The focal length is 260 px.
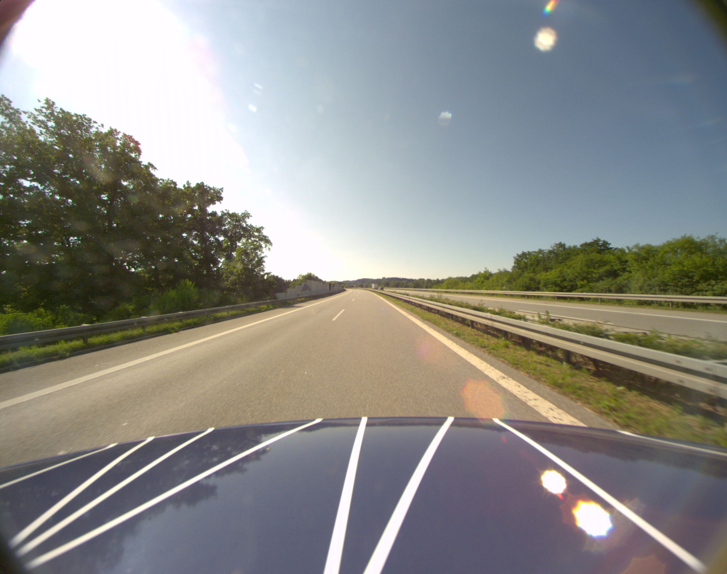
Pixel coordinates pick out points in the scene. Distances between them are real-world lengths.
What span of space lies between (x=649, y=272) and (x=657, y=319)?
9693 millimetres

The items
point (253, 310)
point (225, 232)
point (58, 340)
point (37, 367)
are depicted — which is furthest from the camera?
point (225, 232)

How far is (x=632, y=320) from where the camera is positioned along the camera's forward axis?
37.1ft

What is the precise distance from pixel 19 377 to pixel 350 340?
744cm

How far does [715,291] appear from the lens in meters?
13.9

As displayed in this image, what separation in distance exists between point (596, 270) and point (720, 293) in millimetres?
9701

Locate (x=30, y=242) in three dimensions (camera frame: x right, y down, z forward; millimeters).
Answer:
(-32235, -4614, 24573)

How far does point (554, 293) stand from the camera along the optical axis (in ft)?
83.5

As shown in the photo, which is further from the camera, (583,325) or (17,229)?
(17,229)

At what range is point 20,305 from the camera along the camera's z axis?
78.8 ft

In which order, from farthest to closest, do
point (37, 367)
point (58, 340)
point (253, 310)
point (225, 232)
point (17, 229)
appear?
point (225, 232) > point (17, 229) > point (253, 310) > point (58, 340) > point (37, 367)

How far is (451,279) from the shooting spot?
6307 cm

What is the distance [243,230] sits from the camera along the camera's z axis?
51952mm

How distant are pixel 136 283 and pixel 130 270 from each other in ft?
9.42

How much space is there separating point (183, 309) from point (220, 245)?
1571 inches

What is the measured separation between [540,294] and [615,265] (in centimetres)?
598

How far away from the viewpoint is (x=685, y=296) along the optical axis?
50.9ft

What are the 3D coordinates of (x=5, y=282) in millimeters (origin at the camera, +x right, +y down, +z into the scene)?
(-32790, -645, 23283)

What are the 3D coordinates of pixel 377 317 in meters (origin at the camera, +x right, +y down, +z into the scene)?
(0.67, 1.46, 13.55)

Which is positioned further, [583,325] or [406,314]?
[406,314]

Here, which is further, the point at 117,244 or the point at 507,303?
the point at 117,244

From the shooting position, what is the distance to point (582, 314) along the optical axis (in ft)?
46.0

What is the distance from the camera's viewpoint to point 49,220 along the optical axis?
2455 cm
